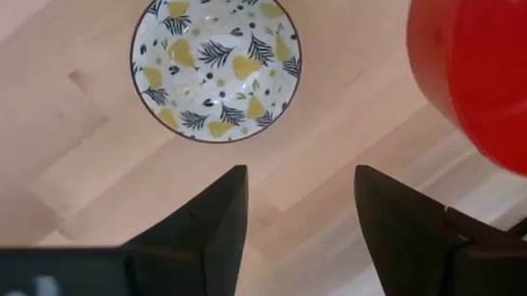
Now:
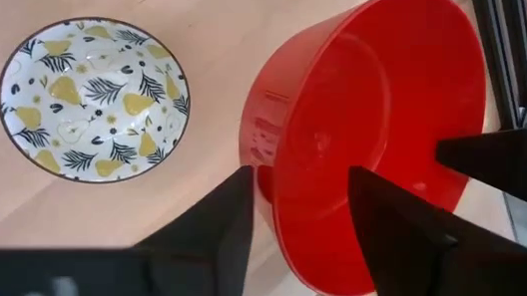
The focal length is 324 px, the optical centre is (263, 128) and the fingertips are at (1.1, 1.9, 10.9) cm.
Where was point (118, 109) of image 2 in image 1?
[227, 72]
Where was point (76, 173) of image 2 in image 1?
[192, 132]
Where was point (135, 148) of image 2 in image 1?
[243, 111]
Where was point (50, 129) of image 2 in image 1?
[169, 89]
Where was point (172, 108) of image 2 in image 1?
[281, 70]
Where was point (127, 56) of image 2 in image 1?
[238, 18]
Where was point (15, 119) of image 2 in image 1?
[143, 78]
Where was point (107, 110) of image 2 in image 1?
[217, 73]
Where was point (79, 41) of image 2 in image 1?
[196, 2]
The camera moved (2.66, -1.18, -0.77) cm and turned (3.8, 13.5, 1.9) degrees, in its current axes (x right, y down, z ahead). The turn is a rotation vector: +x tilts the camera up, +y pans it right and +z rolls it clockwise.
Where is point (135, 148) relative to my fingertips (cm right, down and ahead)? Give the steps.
Match in image 1: (243, 111)
Lens distortion: small
With the camera's turn undone = (243, 111) rotated by (-3.8, -13.5, -1.9) degrees = (164, 134)
Shift in x = 164 - 135 = 29 px
Pixels from centre = 164 - 263 = -99 px
Depth = (focal length · move right - pixels from centre · move ahead) / shift = (324 · 2.66 - (-99) · (-0.77)) / 29 = (861.84 - 76.23) / 29 = 785.61 / 29 = 27.1 cm
Right of the camera = (x - centre x) · depth / focal length = (135 - 263) · 27.1 / 324 = -10.7 cm
Down from the camera = (y - centre y) · depth / focal length = (148 - 128) · 27.1 / 324 = 1.7 cm
From the fingertips = (right, down, depth) - fingertips = (-10.7, 1.7, 27.1) - (1.1, 1.9, 10.9) = (-11.8, -0.2, 16.2) cm
Is that point where the fingertips would close? no
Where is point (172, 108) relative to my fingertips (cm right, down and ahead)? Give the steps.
Match in image 1: (281, 70)
Lens distortion: small
With the camera's turn undone = (281, 70) rotated by (-3.8, -13.5, -1.9) degrees = (203, 92)
Shift in x = 203 - 172 = 31 px
Pixels from centre = 203 - 263 = -60 px
Depth = (focal length · move right - pixels from centre · move ahead) / shift = (324 · 2.66 - (-60) · (-0.77)) / 31 = (861.84 - 46.2) / 31 = 815.64 / 31 = 26.3 cm
Right of the camera = (x - centre x) · depth / focal length = (172 - 263) · 26.3 / 324 = -7.4 cm
Down from the camera = (y - centre y) · depth / focal length = (108 - 128) · 26.3 / 324 = -1.6 cm
From the fingertips = (right, down, depth) - fingertips = (-7.4, -1.6, 26.3) - (1.1, 1.9, 10.9) = (-8.5, -3.5, 15.4) cm
Is that point where the fingertips would close? no
